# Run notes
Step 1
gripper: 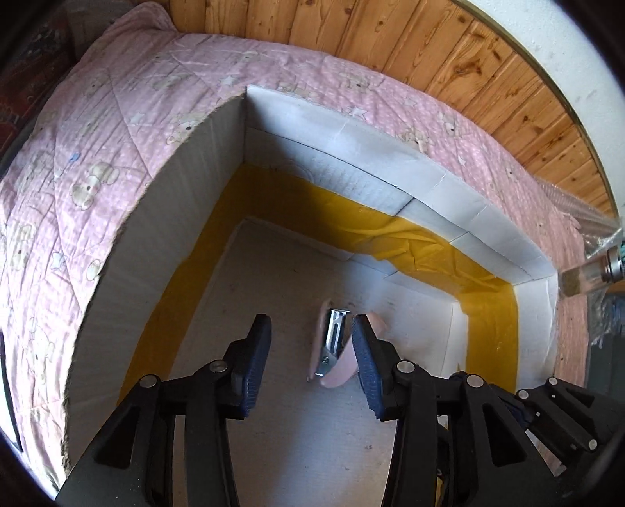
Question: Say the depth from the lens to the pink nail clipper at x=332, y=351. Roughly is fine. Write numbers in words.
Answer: fifteen centimetres

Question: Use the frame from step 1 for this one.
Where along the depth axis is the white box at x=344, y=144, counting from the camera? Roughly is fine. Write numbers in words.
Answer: eight centimetres

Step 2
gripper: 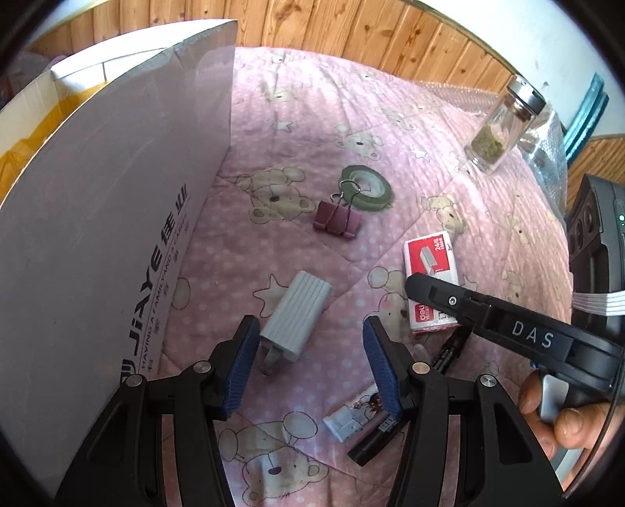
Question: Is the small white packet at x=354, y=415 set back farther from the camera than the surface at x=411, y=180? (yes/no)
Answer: no

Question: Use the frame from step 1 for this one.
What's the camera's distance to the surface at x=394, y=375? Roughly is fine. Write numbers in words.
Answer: seven centimetres

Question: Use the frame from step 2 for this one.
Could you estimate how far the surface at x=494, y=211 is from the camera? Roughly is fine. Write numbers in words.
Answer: twenty-six centimetres

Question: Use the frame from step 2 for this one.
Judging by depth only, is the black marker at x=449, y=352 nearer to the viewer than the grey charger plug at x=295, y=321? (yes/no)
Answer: no

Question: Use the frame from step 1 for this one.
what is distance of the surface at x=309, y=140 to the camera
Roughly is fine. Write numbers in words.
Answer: nine centimetres

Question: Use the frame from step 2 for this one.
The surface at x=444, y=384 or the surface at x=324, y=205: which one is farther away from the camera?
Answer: the surface at x=324, y=205

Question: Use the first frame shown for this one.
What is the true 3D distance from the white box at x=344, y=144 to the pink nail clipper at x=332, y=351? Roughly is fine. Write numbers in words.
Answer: twelve centimetres

